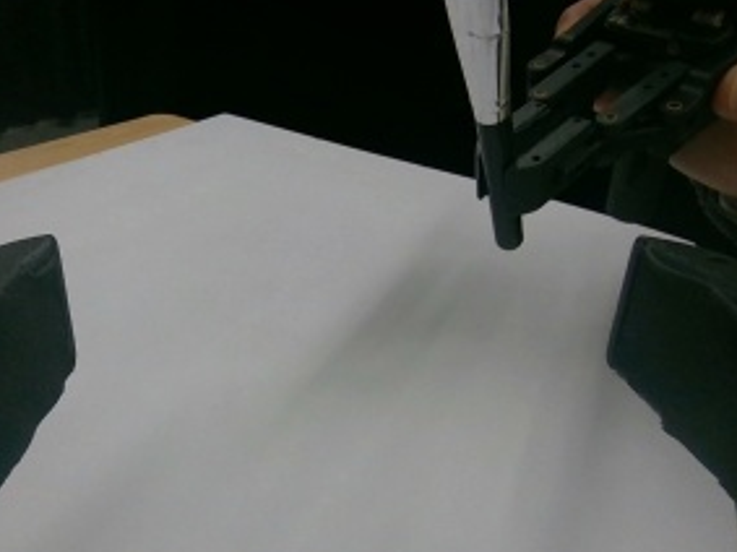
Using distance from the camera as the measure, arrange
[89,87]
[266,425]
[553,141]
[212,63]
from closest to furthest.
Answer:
[553,141]
[266,425]
[212,63]
[89,87]

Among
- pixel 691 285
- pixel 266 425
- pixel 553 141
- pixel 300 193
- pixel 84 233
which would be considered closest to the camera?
pixel 691 285

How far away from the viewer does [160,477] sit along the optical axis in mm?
217

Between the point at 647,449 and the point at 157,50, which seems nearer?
the point at 647,449

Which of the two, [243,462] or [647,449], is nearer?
[243,462]

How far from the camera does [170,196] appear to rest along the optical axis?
44.2 centimetres

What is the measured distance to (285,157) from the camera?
56.4cm

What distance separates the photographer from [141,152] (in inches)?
20.44

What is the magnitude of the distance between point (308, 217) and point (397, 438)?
0.765ft

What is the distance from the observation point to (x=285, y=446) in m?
0.244

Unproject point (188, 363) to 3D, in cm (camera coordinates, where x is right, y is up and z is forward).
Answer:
(-9.1, -4.4, 27.7)

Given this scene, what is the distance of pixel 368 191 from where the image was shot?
1.699 feet

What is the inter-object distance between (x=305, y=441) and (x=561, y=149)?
159 millimetres

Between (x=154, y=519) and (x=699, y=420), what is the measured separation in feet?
0.613

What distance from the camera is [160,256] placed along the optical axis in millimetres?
361

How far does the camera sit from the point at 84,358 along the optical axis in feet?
0.874

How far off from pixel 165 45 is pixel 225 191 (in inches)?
40.92

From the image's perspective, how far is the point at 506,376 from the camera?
12.46 inches

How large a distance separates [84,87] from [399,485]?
2691mm

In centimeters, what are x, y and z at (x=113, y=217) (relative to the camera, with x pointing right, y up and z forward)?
(-18.8, 4.3, 39.7)

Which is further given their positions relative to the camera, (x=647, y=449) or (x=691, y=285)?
(x=647, y=449)

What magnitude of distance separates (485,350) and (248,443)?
0.503ft

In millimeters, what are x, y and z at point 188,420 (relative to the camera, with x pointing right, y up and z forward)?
(-81, -65, 245)
